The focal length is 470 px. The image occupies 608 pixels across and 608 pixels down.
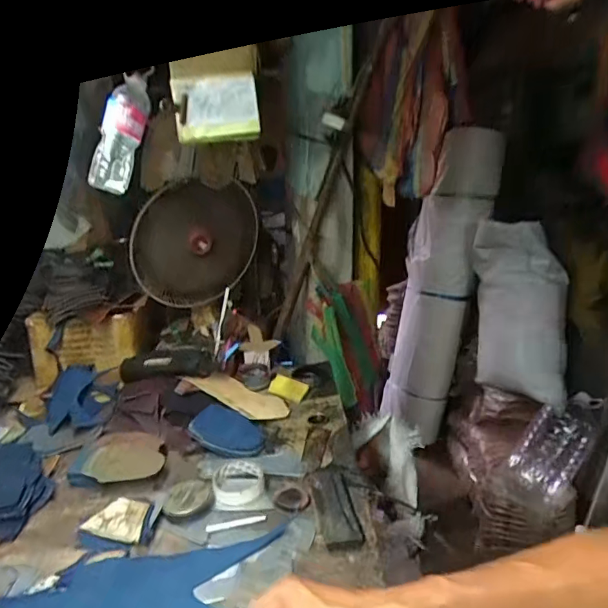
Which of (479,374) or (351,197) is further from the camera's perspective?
(479,374)

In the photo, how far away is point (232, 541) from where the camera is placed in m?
0.688

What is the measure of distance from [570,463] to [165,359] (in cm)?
138.0

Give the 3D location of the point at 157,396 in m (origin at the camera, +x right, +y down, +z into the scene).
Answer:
(-0.312, 0.198, 1.010)

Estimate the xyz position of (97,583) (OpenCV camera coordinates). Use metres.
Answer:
(-0.276, 0.373, 0.632)

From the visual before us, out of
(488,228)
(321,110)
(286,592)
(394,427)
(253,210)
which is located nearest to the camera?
(286,592)

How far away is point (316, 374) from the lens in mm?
1180

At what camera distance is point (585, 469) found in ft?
5.282

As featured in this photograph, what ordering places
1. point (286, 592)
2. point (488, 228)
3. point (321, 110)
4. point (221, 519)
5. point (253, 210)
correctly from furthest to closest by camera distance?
point (488, 228)
point (253, 210)
point (321, 110)
point (221, 519)
point (286, 592)

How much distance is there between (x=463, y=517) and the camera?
183.2 centimetres

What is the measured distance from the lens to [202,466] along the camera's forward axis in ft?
2.889

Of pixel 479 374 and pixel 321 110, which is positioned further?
pixel 479 374

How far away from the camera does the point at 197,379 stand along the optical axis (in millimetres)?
1089

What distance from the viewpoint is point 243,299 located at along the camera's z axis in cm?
154.1

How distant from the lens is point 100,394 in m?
1.092

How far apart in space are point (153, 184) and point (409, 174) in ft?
2.517

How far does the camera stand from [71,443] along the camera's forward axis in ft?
3.160

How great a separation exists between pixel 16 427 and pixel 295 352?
735 mm

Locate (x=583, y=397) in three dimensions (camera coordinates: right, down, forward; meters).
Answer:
(0.993, 0.334, 1.685)

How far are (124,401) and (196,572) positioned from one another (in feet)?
1.562

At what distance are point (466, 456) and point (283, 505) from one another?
4.848 feet

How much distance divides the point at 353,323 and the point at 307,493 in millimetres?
556

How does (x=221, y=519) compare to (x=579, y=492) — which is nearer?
(x=221, y=519)
